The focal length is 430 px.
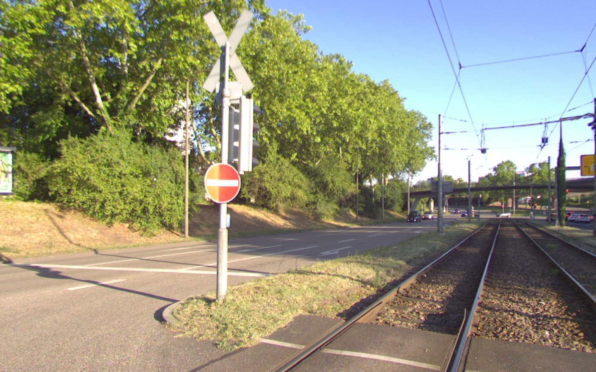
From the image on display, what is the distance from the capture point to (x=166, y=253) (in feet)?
58.7

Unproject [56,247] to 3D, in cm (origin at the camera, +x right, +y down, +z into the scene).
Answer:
(-1052, 261, 1844)

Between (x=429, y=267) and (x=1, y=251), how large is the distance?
15539 millimetres

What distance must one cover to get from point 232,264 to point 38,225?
43.6ft

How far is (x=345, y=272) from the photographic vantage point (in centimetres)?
998

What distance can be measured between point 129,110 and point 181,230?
7.81 metres

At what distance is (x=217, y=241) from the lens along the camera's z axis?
2617 centimetres

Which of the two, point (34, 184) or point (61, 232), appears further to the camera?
point (34, 184)

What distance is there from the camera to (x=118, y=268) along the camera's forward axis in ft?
41.7

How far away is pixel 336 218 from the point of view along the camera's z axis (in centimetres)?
5659

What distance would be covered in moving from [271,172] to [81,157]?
67.9 ft

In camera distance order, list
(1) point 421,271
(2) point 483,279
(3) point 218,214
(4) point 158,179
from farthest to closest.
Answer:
(3) point 218,214 → (4) point 158,179 → (1) point 421,271 → (2) point 483,279

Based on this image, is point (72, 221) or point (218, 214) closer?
point (72, 221)

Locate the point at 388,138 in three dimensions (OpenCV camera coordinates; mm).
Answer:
(13338, -6691, 63759)

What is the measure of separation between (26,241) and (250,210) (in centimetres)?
2368

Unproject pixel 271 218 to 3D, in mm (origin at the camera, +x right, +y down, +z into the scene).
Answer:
(-2498, 3102, 41348)

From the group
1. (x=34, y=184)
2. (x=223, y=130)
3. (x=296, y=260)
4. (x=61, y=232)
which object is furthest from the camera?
(x=223, y=130)

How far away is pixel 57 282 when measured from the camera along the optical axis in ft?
32.8

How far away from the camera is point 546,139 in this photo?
2561 cm

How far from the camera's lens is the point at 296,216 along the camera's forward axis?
154 feet

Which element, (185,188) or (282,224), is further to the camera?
(282,224)

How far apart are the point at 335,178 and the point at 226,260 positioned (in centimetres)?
3698

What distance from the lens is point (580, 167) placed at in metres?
41.4
